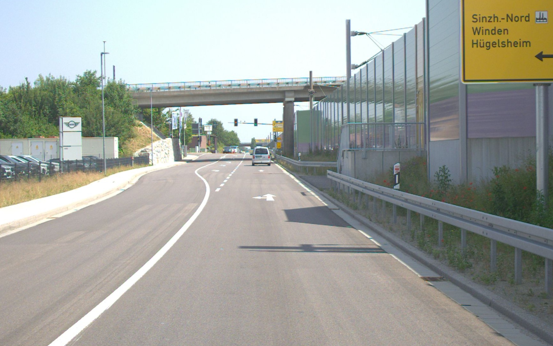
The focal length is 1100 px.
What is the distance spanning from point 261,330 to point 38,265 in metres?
7.17

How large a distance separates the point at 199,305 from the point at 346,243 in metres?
8.10

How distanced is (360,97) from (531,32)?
55.2m

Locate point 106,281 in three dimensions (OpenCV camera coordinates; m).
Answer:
(-2.16, 1.37, 13.99)

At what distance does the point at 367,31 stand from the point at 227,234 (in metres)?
51.5

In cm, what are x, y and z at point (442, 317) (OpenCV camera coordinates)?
(166, 143, 1102)

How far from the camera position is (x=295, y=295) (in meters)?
12.6

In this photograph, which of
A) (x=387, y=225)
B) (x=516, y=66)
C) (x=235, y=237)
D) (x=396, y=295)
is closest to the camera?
(x=396, y=295)

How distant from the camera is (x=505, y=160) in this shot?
80.0 ft

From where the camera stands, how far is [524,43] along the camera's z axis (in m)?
17.4

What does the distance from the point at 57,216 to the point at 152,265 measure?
13.9 meters

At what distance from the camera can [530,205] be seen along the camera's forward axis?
19.9 metres

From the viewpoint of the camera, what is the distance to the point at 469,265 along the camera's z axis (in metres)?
14.7

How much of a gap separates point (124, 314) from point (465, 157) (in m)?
16.4

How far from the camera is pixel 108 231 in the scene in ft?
76.3

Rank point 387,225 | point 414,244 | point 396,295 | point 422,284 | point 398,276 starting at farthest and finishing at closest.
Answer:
point 387,225, point 414,244, point 398,276, point 422,284, point 396,295

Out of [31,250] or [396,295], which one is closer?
[396,295]

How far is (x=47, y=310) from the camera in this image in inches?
447

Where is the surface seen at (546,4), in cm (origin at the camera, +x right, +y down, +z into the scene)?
(426, -264, 1741)

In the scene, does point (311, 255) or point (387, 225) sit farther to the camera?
point (387, 225)

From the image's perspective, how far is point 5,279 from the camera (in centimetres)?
1463

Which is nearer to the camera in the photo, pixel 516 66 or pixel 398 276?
pixel 398 276

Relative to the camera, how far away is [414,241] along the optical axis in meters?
19.8
